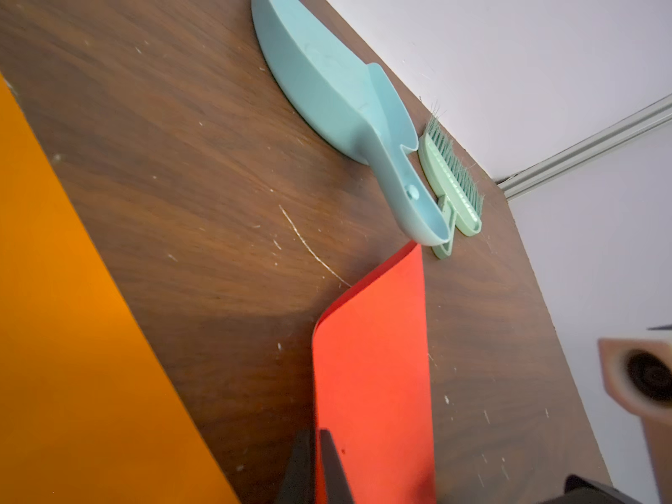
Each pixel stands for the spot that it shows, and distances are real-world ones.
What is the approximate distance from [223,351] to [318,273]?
0.060 meters

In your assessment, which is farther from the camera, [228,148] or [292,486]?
[228,148]

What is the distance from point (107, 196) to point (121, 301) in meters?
0.032

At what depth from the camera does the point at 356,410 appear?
0.384 feet

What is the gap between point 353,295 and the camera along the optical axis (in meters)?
0.138

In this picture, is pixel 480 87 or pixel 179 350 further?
pixel 480 87

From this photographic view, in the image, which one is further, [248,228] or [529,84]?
[529,84]

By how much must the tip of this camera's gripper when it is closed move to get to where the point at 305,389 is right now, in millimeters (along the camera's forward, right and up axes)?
(18, -4, 6)

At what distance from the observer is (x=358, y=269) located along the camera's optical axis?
0.165m

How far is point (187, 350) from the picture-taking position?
8.4 centimetres

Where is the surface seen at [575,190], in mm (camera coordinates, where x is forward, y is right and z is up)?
(569, 433, 102)

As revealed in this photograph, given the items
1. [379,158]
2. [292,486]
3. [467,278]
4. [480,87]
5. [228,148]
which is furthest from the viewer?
[480,87]

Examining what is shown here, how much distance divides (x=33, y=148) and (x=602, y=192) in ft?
2.371

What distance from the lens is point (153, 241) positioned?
8.9 centimetres

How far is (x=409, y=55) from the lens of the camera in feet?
1.229

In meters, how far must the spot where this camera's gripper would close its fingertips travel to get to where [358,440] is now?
0.033

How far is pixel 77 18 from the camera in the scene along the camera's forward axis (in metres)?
0.099

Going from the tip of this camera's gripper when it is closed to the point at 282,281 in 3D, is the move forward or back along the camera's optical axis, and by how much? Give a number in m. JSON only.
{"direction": "forward", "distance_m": 0.030}

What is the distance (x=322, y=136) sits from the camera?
183 mm

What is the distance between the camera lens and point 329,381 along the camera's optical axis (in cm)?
11.4

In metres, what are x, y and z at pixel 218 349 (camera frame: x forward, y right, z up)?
(0.091, -0.040, -0.031)

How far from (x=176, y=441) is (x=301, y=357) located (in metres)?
0.052

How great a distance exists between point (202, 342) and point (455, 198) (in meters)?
0.303

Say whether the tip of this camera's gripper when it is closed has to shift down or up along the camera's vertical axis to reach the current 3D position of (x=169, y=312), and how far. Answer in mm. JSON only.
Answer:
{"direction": "up", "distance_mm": 39}

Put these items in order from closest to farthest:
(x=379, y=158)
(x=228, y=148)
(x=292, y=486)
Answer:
1. (x=292, y=486)
2. (x=228, y=148)
3. (x=379, y=158)

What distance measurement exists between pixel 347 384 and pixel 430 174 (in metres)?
0.237

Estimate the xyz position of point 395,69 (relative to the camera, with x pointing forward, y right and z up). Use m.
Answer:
(0.385, 0.073, 0.215)
